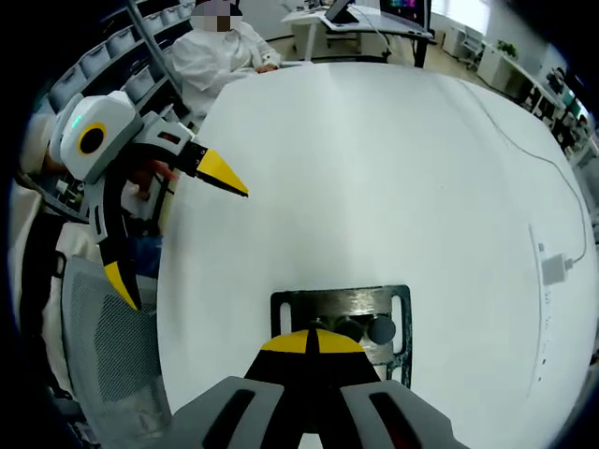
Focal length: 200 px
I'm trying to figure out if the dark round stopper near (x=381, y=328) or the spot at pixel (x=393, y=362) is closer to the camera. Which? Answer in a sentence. That would be the dark round stopper near (x=381, y=328).
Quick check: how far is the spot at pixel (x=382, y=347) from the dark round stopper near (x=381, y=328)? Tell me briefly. 27 millimetres
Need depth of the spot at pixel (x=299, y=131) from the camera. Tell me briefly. Roughly 266 millimetres.
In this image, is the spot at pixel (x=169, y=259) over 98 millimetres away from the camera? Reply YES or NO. YES
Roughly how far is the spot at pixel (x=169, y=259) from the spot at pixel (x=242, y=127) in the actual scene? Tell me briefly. Estimated: 244 millimetres.
